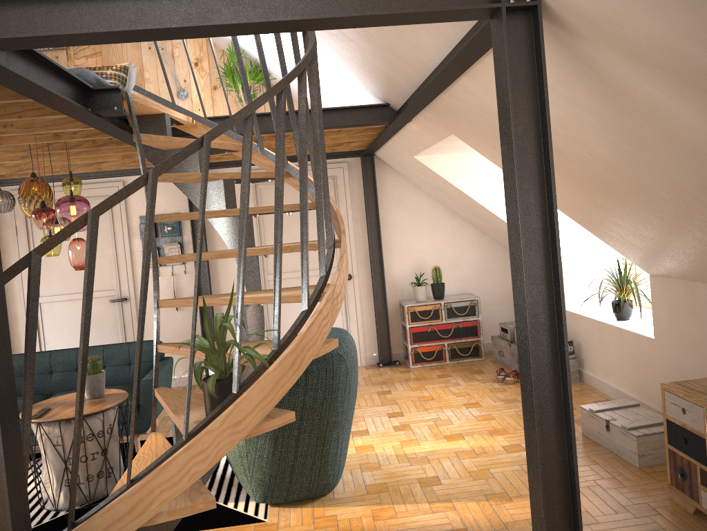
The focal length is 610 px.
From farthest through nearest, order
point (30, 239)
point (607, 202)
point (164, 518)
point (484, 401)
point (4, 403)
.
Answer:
point (30, 239), point (484, 401), point (607, 202), point (164, 518), point (4, 403)

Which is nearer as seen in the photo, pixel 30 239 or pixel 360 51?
pixel 360 51

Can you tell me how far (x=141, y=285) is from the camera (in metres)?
2.29

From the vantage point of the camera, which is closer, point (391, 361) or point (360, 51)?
point (360, 51)

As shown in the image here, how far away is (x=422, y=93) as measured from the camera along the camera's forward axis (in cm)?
349

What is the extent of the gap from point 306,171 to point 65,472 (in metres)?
2.58

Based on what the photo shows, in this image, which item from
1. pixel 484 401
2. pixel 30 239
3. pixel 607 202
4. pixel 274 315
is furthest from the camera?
pixel 30 239

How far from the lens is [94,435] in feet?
12.8

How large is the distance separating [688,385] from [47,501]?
3.94m

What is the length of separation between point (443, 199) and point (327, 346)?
412 centimetres

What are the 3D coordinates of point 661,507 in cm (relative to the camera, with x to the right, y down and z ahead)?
(164, 142, 325)

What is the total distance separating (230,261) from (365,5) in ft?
16.4

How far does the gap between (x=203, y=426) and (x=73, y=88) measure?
187 centimetres

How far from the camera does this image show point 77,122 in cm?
376

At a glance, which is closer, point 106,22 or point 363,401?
point 106,22

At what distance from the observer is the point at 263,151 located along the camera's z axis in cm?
410

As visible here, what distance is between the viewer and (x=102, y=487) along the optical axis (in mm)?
3952

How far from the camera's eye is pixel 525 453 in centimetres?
412

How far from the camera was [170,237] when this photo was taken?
6.71m

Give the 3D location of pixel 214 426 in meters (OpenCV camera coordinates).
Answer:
(-0.53, 0.71, 2.34)

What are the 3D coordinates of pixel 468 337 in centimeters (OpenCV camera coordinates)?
(125, 106, 667)

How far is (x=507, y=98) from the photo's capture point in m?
2.12

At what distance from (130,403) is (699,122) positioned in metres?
4.25
